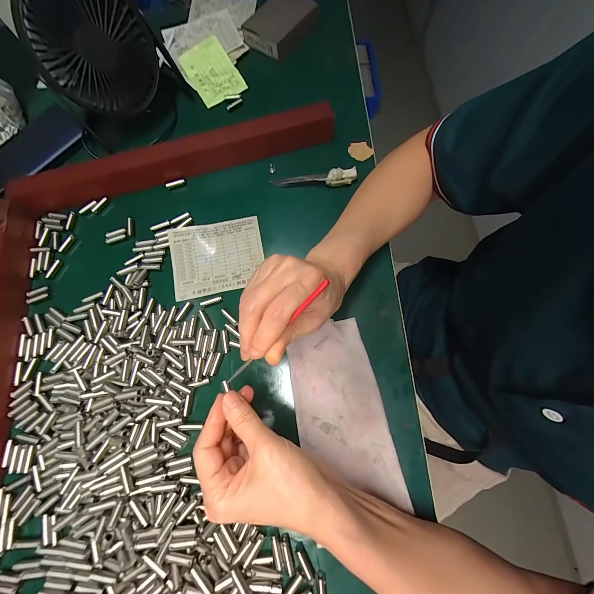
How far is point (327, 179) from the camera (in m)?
0.312
